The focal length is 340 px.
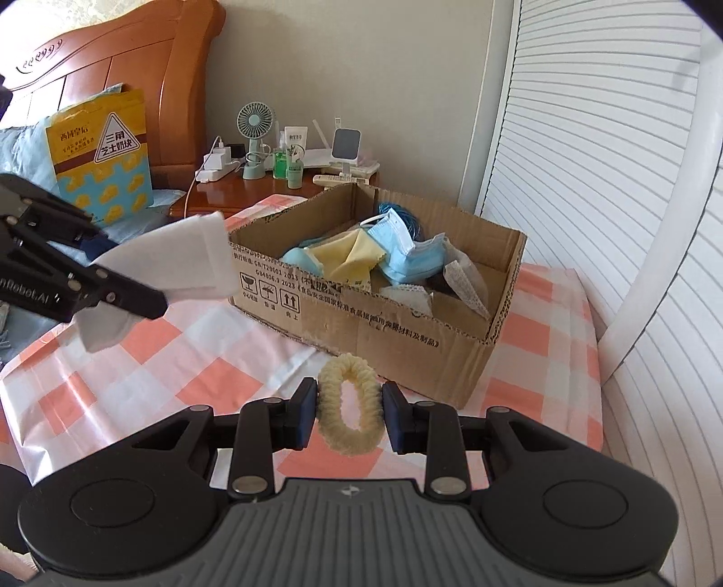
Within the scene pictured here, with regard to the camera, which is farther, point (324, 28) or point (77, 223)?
point (324, 28)

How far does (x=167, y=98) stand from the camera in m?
0.686

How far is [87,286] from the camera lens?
0.119 meters

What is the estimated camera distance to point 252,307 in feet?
1.042

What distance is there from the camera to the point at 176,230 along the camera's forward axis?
7.27 inches

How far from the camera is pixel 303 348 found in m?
0.305

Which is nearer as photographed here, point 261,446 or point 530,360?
point 261,446

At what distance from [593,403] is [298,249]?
1.090 feet

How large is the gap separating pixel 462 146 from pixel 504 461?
1062 millimetres

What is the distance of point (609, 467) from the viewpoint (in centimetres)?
5.0

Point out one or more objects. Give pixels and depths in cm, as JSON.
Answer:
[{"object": "box", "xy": [388, 324], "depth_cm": 24.1}, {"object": "wooden nightstand", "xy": [234, 194], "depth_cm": 74.0}]

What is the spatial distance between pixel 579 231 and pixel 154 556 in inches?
24.30

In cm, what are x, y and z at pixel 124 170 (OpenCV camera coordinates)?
(-54.0, -33.1, 61.0)

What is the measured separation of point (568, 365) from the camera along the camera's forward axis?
0.300 meters

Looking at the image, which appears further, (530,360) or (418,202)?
(418,202)

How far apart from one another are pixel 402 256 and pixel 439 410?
0.249 metres

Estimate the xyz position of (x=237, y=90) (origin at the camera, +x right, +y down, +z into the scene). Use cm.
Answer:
(-35.8, -68.7, 84.0)

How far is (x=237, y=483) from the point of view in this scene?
5.6 cm
